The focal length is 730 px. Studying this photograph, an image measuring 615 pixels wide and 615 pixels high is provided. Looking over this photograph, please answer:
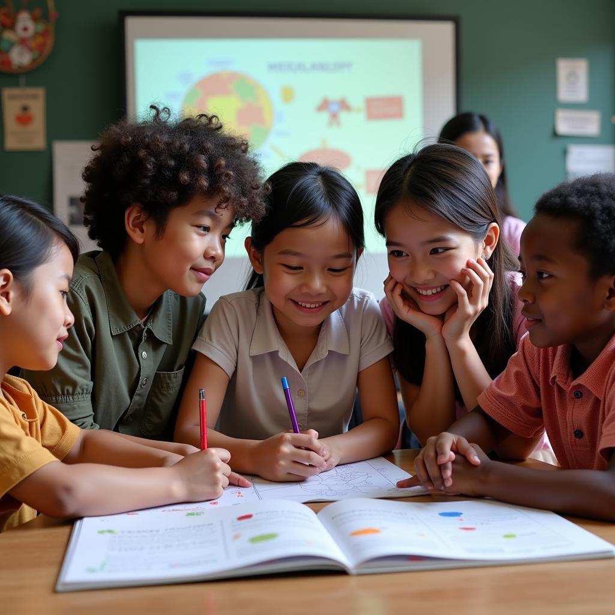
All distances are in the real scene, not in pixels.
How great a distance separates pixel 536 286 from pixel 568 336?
89 millimetres

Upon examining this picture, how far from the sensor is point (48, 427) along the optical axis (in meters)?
1.15

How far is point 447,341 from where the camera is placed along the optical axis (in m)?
1.43

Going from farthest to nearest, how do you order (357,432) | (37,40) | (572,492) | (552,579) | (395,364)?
(37,40) > (395,364) > (357,432) > (572,492) > (552,579)

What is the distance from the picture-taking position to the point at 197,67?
135 inches

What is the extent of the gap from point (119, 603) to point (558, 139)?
3.59 meters

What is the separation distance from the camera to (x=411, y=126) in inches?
140

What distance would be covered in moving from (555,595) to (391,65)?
10.5ft

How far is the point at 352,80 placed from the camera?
11.6ft

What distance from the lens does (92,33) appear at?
3.39 meters

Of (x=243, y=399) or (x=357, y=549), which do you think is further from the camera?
(x=243, y=399)

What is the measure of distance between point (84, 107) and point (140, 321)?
2287 mm

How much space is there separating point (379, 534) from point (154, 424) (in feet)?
2.58

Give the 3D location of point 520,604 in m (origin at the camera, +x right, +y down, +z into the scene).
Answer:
(0.19, 0.27, 0.66)

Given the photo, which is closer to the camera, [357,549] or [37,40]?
[357,549]

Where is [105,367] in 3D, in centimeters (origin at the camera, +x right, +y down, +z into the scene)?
(-39, 12, 139)

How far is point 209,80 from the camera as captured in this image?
3.45m

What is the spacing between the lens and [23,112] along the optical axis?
337cm

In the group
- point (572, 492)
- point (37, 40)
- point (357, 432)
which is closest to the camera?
point (572, 492)

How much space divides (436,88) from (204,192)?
245cm

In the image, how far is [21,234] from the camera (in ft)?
3.45

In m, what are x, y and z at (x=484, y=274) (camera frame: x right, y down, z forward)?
(0.35, -0.07, 1.42)

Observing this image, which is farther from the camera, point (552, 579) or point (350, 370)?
point (350, 370)
